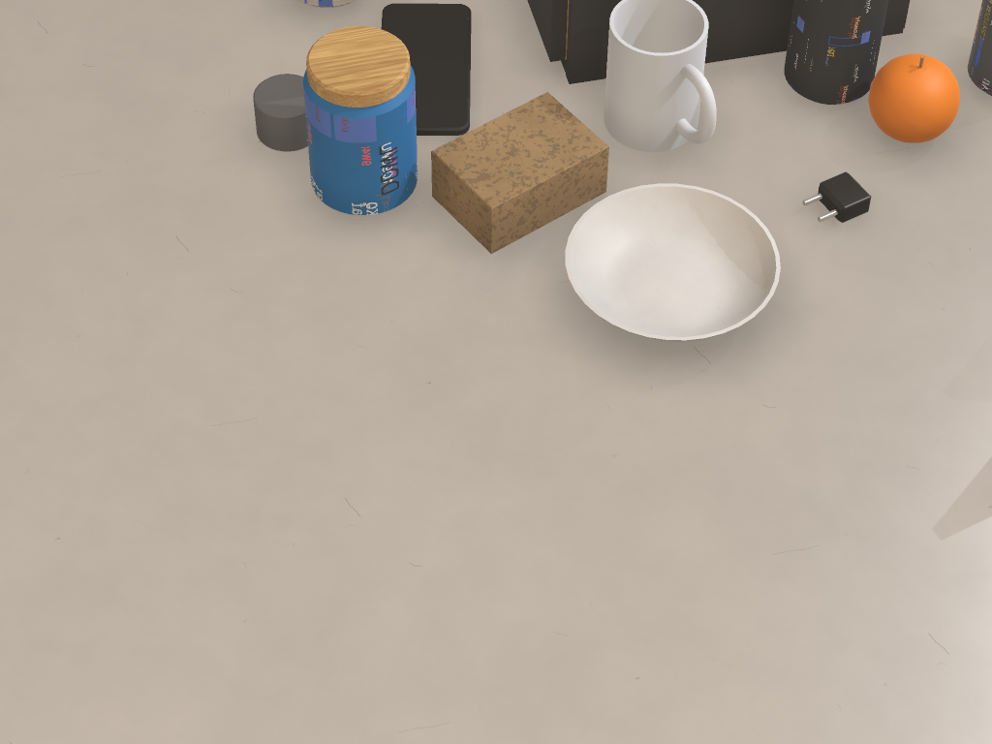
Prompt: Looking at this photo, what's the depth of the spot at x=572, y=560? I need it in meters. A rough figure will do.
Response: 1.4 meters

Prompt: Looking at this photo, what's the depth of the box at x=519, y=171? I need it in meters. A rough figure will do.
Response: 1.6 meters

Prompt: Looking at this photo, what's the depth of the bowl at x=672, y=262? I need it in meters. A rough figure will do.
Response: 1.6 meters

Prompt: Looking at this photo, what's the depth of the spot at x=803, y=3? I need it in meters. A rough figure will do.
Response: 1.6 meters

